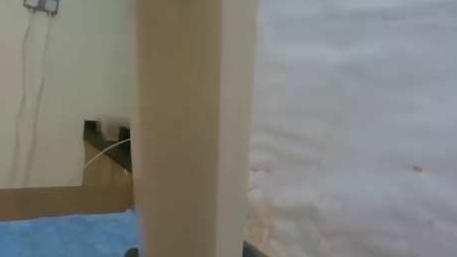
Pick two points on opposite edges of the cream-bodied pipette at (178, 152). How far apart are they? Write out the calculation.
Real size ≈ 2.6 cm
Endpoints: (132, 152), (248, 152)
Apparent size = 248 - 132 = 116 px
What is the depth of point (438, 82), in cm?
45.2
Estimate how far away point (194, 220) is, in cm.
6.5
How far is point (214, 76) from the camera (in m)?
0.058
